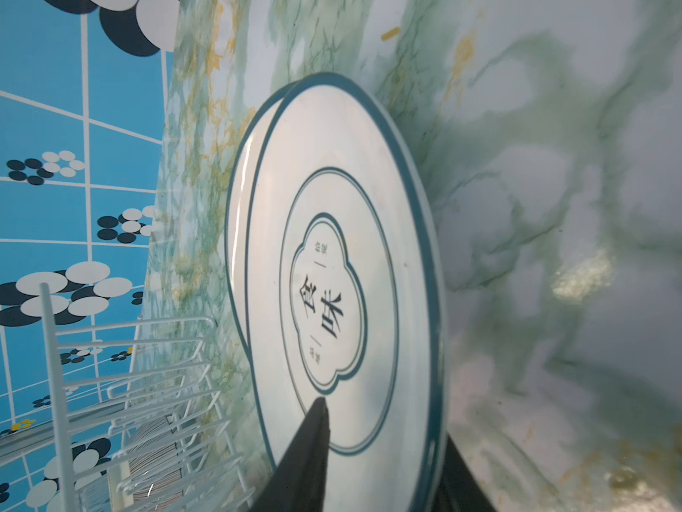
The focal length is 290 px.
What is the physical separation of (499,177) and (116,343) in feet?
2.082

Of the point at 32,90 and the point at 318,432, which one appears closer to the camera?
the point at 318,432

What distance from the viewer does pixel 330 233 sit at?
0.144 metres

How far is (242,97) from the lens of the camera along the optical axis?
0.736ft

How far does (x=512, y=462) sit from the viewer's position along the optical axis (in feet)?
0.333

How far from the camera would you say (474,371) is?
109 millimetres

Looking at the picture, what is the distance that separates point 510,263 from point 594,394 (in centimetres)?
4.4

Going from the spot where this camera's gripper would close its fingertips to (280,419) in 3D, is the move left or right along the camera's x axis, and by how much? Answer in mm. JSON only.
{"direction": "left", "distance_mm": 45}

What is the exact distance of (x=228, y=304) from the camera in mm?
284

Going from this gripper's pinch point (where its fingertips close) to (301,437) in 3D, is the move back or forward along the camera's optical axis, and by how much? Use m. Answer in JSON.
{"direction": "back", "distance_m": 0.022}

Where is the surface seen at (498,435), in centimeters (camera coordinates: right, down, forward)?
(6.0, 6.4, 10.4)

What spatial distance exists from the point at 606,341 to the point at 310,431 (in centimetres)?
8.8

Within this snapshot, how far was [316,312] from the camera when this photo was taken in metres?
0.163

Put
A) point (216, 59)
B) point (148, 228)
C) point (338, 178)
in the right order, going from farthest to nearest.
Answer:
point (148, 228) > point (216, 59) > point (338, 178)

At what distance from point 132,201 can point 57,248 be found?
0.127 meters

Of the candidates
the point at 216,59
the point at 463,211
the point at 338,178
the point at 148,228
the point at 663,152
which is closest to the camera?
the point at 663,152

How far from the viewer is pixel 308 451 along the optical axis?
0.069 metres

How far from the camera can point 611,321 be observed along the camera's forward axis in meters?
0.076

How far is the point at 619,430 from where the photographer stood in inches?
3.04

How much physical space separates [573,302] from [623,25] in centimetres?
7.3

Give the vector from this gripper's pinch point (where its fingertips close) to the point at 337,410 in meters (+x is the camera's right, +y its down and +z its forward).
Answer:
(-0.010, 0.027, 0.056)

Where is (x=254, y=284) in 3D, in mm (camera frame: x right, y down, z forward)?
(-59, 19, 210)

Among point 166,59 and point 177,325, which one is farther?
point 177,325

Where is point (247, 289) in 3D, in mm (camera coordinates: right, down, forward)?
(-66, 22, 215)

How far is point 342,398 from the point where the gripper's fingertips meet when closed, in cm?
5.8

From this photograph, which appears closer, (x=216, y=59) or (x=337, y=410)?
(x=337, y=410)

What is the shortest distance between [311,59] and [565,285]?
162 millimetres
